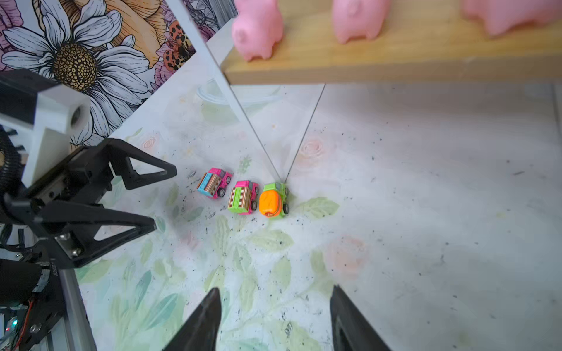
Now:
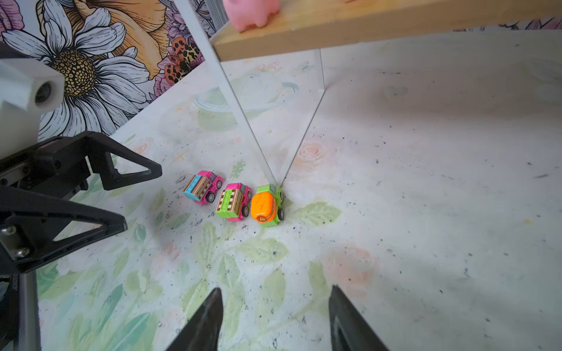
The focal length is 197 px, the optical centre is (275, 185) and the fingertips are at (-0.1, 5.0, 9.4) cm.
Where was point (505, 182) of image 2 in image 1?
[484, 178]
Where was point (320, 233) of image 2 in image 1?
[320, 225]
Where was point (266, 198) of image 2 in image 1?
[273, 197]
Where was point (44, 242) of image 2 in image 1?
[90, 242]
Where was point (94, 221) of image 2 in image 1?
[130, 224]
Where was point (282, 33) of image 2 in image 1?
[286, 70]
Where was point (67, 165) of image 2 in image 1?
[96, 172]
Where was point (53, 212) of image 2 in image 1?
[98, 220]
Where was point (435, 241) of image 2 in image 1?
[418, 232]
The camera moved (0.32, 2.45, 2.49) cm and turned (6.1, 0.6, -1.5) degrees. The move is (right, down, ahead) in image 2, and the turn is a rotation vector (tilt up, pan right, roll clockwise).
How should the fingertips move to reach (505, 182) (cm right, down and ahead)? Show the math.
Same point in image 1: (484, 178)
Lens distortion: small
Corrected for the turn = (484, 178) rotated by (-6.1, -0.6, 1.5) degrees = (480, 204)
Shift in x = 480 − 505 = -25 px
Pixels from centre = 480 − 275 = 205 px
Depth = (focal length × move right − pixels from centre × move ahead) ÷ shift = (197 × 0.32 − 205 × 2.49) ÷ (-25) = (63.04 − 510.45) ÷ (-25) = -447.41 ÷ (-25) = 17.9 cm
Right of the camera = (x − centre x) × depth ÷ focal length = (505 − 275) × 17.9 ÷ 197 = 20.9 cm
Down from the camera = (y − centre y) × depth ÷ focal length = (182 − 185) × 17.9 ÷ 197 = -0.3 cm
From the fingertips = (right, down, depth) − fingertips = (20.9, -0.3, 17.9) − (-0.1, 5.0, 9.4) = (21.0, -5.3, 8.5) cm
Between the fingers? no
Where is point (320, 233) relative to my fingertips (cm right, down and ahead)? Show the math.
Same point in image 1: (320, 225)
Lens distortion: small
Corrected for the turn = (320, 225) rotated by (-6.1, -0.6, 1.5) degrees = (318, 248)
Shift in y = 248 − 233 = 15 px
Pixels from centre = 248 − 185 = 63 px
Depth = (focal length × move down − pixels from centre × move ahead) ÷ shift = (197 × 2.45 − 63 × 2.49) ÷ 15 = (482.65 − 156.87) ÷ 15 = 325.78 ÷ 15 = 21.7 cm
Right of the camera ≈ 4.9 cm
Down from the camera ≈ 5.0 cm
From the fingertips = (right, down, depth) − fingertips = (4.9, 5.0, 21.7) − (-0.1, 5.0, 9.4) = (5.0, 0.0, 12.3) cm
Between the fingers? no
